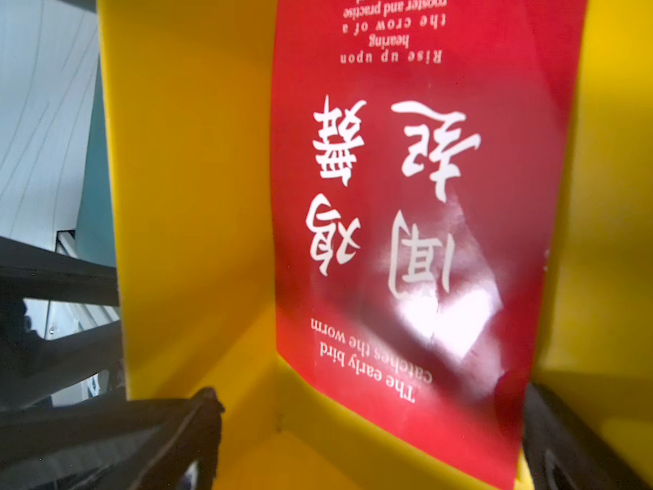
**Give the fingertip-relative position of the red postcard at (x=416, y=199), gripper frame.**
0.6 inches right; 1.7 inches up; 1.1 inches forward

